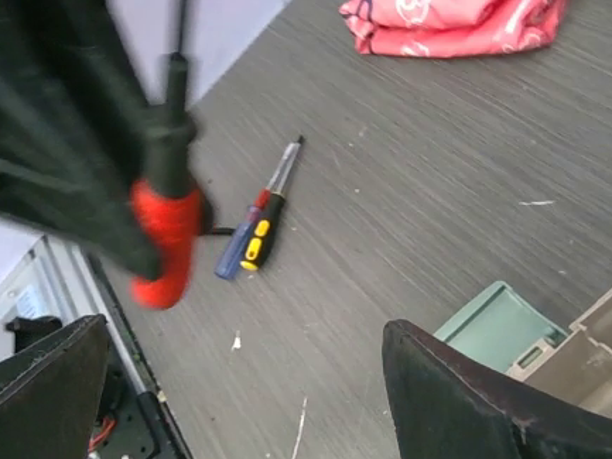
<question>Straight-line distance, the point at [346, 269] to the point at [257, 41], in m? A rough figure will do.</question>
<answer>0.36 metres</answer>
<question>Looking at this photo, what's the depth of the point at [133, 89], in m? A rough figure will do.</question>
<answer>0.18 metres</answer>
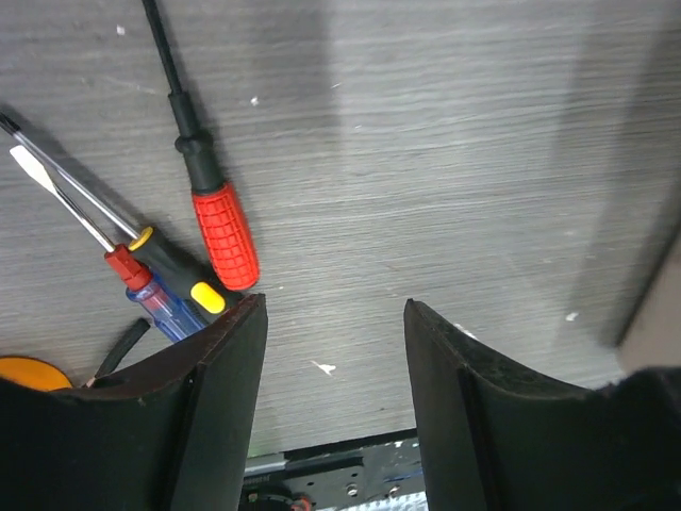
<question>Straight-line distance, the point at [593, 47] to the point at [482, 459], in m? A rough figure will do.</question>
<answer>0.21 metres</answer>
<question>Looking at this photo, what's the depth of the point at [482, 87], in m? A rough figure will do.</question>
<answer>0.20 metres</answer>
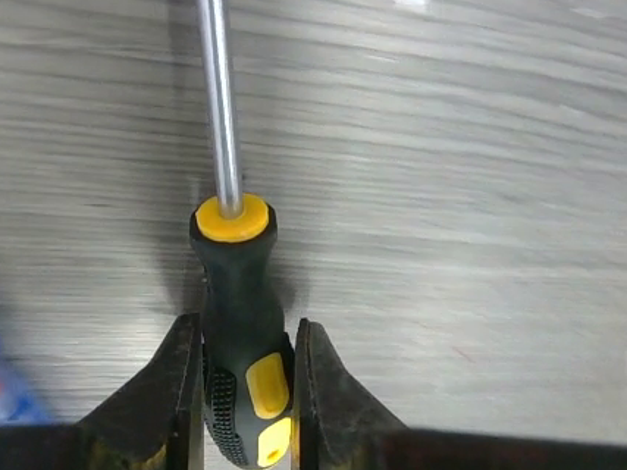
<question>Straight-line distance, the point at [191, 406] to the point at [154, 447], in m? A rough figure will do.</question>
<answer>0.03 metres</answer>
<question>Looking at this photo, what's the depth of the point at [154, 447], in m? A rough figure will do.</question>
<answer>0.07 metres</answer>
